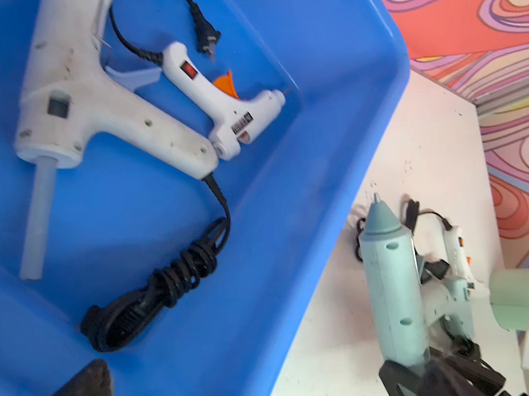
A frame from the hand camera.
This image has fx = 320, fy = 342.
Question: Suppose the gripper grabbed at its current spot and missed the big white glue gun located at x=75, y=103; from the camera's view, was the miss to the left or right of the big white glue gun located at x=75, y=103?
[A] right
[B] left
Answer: A

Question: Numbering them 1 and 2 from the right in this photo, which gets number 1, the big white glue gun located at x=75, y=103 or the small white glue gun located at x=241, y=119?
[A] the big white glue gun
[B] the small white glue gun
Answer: B

